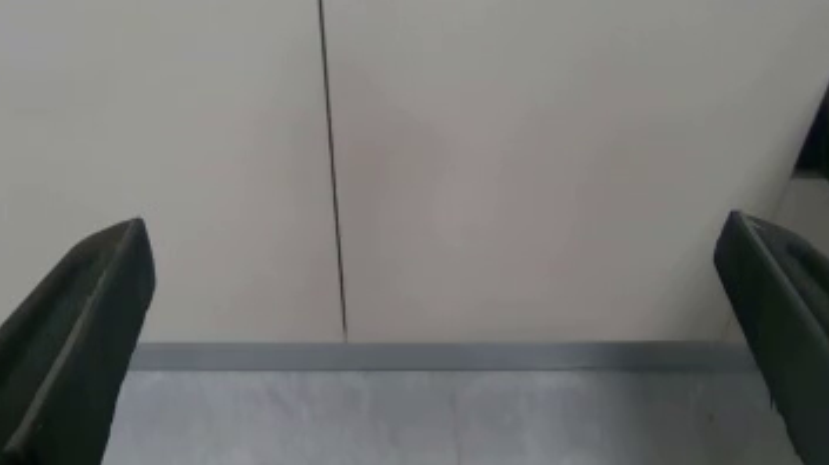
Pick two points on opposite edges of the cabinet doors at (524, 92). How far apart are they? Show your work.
Physical span: about 40.3 cm
Endpoints: (329, 92), (823, 92)
Apparent span = 823 - 329 = 494 px
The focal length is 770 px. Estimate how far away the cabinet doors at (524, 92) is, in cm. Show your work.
Distance from the camera = focal length * physical span / apparent span = 770 * 40.3 / 494 = 62.8 cm
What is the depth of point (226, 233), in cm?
73.6
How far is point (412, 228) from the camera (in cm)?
73.3
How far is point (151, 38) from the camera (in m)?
0.585
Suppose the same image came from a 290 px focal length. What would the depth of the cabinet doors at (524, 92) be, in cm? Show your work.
Distance from the camera = focal length * physical span / apparent span = 290 * 40.3 / 494 = 23.7 cm
